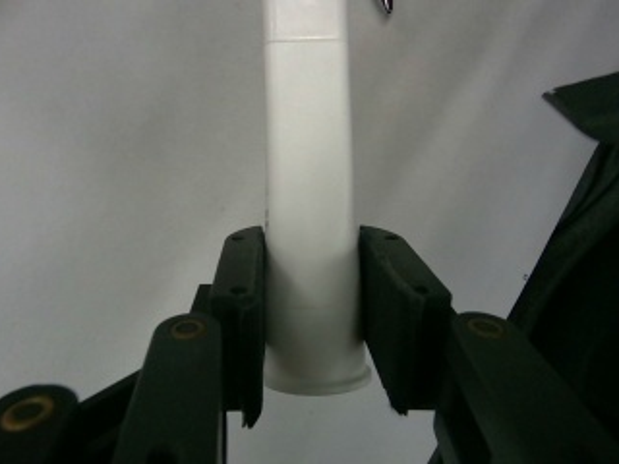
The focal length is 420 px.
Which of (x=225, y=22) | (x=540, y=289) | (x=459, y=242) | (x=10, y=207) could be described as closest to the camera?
(x=10, y=207)

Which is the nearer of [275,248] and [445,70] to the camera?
[275,248]

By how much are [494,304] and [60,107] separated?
0.217 meters

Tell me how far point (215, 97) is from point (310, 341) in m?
0.139

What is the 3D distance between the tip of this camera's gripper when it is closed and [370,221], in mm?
88

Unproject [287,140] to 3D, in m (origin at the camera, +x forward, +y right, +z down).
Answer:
(0.080, -0.004, -0.018)

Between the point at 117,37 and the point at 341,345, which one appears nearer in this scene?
the point at 341,345

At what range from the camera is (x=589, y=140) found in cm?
22.6

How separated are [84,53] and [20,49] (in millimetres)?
26

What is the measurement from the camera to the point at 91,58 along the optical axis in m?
0.172

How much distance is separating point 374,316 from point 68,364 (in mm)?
148

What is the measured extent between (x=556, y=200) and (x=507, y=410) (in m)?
0.204

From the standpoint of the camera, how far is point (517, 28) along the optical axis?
0.717ft

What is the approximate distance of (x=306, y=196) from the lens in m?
0.079

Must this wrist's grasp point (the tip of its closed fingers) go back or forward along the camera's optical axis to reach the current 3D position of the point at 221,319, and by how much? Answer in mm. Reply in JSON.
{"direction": "back", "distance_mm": 51}

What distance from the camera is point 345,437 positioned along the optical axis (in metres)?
0.191

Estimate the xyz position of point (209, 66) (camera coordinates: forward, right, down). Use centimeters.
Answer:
(18.3, -4.4, -7.3)

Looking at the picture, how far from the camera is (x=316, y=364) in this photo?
78 millimetres

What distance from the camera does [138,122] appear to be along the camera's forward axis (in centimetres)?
17.6

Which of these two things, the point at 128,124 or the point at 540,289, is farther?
the point at 540,289

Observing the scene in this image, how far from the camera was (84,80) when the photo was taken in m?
0.171

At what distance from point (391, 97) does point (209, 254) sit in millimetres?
112

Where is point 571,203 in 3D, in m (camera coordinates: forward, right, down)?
(0.254, 0.151, -0.016)

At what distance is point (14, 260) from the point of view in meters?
0.162

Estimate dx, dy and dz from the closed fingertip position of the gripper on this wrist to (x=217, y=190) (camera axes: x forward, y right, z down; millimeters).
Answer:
(68, -41, -26)

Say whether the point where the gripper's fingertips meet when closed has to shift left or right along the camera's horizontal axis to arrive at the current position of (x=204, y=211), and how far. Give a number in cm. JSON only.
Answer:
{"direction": "left", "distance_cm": 4.7}

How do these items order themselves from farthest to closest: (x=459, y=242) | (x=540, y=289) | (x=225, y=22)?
(x=540, y=289)
(x=459, y=242)
(x=225, y=22)
